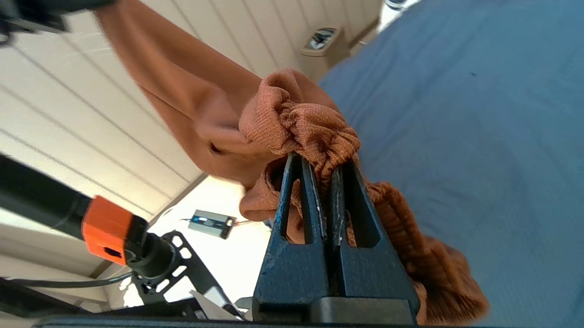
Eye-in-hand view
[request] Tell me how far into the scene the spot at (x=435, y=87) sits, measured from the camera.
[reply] 66 centimeters.
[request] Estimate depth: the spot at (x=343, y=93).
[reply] 74 centimeters.
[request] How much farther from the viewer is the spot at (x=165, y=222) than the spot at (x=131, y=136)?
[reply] 34 centimeters.
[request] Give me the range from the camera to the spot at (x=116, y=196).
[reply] 153 centimeters.
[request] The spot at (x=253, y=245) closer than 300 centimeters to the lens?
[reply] Yes.
